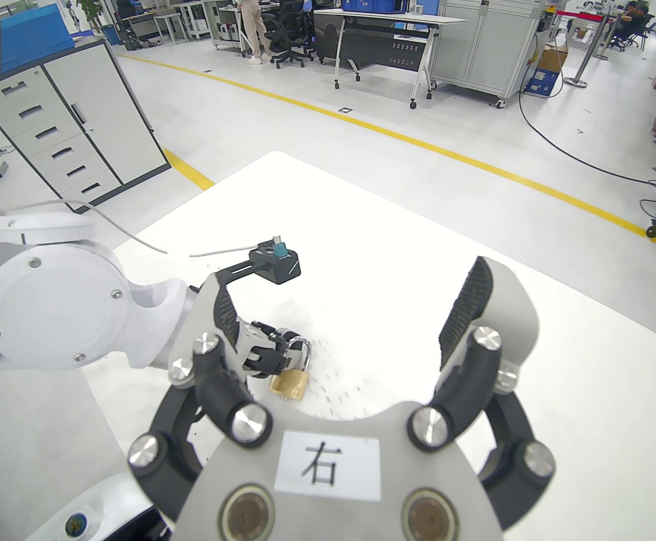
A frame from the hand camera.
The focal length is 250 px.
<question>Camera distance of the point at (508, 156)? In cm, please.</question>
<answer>191 cm</answer>
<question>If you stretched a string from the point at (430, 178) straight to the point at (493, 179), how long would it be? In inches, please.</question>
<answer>17 in</answer>
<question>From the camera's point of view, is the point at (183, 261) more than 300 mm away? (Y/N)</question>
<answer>Y</answer>
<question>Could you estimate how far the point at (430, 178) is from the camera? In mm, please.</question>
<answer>1768 mm</answer>
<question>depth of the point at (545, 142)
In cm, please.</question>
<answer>203 cm</answer>
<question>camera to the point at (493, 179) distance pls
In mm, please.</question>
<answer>1728 mm</answer>
